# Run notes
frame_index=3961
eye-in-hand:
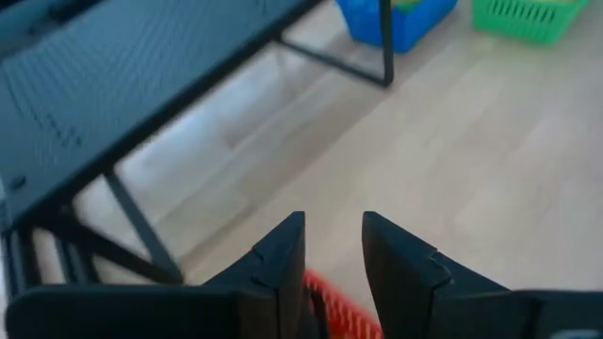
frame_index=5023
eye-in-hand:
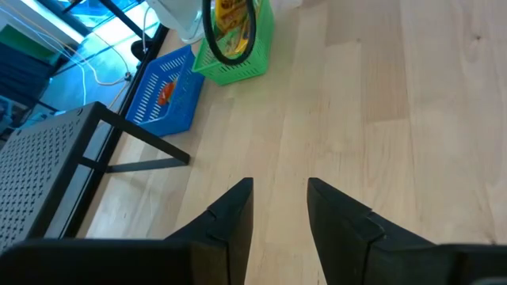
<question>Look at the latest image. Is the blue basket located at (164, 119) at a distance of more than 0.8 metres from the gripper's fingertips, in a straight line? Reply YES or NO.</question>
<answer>NO</answer>
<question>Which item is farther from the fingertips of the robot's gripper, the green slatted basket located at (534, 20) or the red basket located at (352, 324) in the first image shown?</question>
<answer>green slatted basket</answer>
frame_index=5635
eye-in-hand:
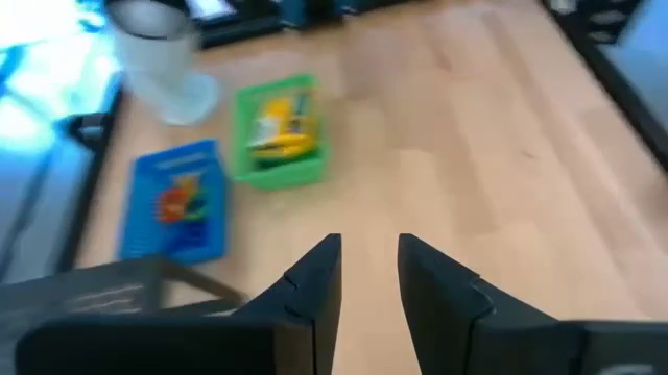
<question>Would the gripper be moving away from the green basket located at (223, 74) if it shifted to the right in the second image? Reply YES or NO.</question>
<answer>YES</answer>
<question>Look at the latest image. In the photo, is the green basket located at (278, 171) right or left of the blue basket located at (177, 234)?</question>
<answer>right</answer>
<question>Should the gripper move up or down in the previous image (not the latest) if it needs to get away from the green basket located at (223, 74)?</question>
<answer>down</answer>
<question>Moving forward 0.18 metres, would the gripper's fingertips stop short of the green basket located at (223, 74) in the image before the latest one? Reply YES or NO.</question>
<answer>YES</answer>
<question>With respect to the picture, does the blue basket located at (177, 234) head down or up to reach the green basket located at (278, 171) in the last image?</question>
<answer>up</answer>
